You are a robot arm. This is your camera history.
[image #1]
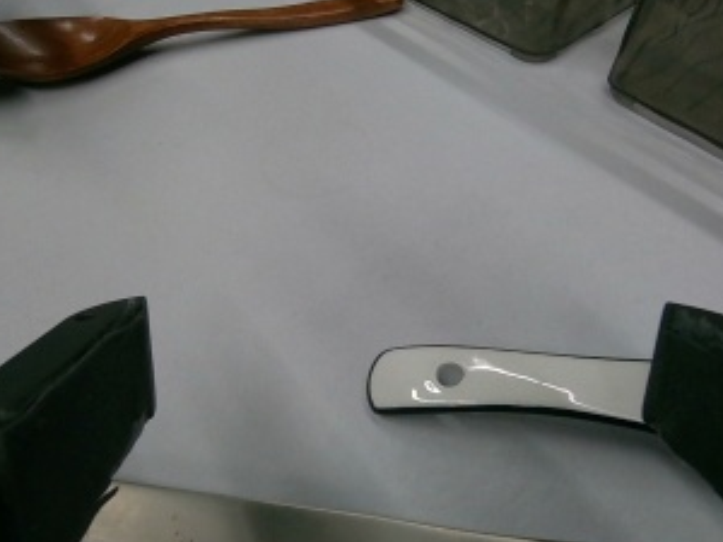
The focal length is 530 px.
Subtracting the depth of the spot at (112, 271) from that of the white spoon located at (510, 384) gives -4.0 centimetres.
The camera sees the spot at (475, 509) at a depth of 11.1 centimetres.
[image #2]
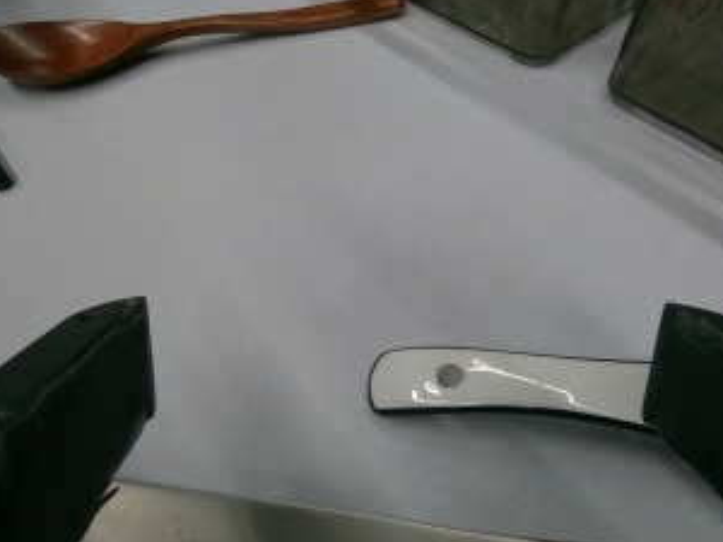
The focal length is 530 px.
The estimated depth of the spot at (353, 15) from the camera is 22.8 centimetres.
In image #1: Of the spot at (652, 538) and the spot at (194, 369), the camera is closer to the spot at (652, 538).
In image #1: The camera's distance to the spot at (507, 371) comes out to 11.7 centimetres.
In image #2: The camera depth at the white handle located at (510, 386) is 11.7 centimetres.
